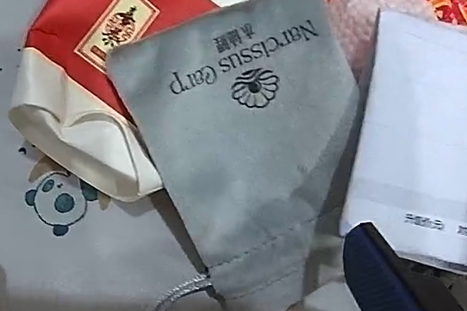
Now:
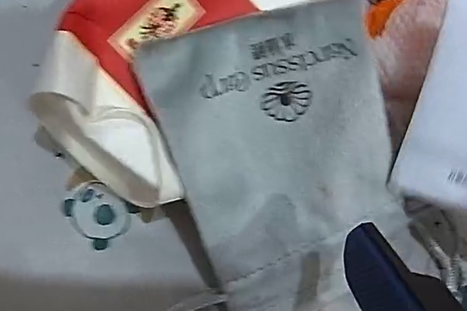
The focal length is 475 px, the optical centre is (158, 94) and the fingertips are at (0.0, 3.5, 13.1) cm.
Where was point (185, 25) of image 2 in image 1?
[143, 27]
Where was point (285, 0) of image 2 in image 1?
out of view
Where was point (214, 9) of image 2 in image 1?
[169, 9]
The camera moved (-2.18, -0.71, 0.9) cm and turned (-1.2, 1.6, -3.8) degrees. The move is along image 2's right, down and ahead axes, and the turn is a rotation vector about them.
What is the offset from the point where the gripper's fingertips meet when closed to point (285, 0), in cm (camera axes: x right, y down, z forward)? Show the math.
In image 1: out of view, so can't triangulate
Depth by eye ~ 14.7 cm
Right of the camera ~ 4.1 cm
Down from the camera ~ -3.1 cm
Offset = (right, down, depth) - fingertips = (4.1, -3.1, 14.7) - (0.0, 3.5, 13.1) = (4.1, -6.6, 1.6) cm
Between the fingers? no
